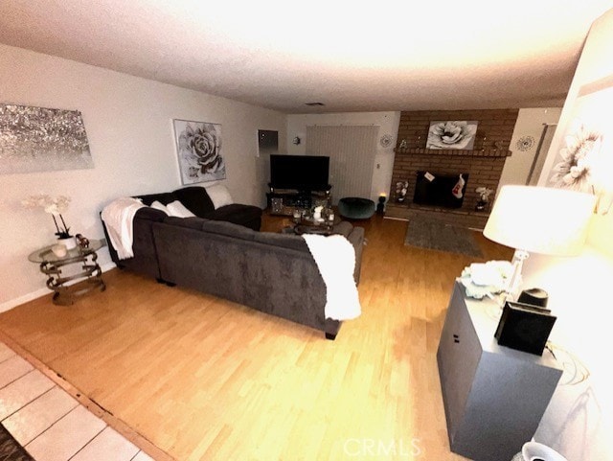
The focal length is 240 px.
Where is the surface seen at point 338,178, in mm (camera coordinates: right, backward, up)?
(817, -6129, 1317)

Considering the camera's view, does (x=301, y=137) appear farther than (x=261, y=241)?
Yes

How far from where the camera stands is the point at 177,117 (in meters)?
3.39

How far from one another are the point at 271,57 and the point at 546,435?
302 centimetres

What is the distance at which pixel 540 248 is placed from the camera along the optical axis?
3.31 feet

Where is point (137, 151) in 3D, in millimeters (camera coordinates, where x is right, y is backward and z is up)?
(-2102, -2992, 977)

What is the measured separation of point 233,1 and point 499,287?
2153 millimetres

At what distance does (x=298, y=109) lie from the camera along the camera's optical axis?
17.3 ft

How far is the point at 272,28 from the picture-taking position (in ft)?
4.95

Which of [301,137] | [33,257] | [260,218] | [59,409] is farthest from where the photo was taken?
[301,137]

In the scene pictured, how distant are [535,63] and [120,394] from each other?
3986 mm

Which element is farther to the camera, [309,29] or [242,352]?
[242,352]

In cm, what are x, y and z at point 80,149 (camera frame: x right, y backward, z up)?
(-229, -245, 82)

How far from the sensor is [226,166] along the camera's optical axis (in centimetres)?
442

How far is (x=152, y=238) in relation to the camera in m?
2.45

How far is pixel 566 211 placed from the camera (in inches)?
37.3

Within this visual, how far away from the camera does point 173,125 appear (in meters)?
3.34

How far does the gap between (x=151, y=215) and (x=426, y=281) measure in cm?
313

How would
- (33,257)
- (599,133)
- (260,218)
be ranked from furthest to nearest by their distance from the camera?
(260,218), (33,257), (599,133)

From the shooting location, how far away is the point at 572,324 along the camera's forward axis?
3.82 feet

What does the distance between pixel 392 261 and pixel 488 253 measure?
5.30 feet

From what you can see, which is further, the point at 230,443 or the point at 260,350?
the point at 260,350

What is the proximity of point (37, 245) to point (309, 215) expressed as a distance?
307cm
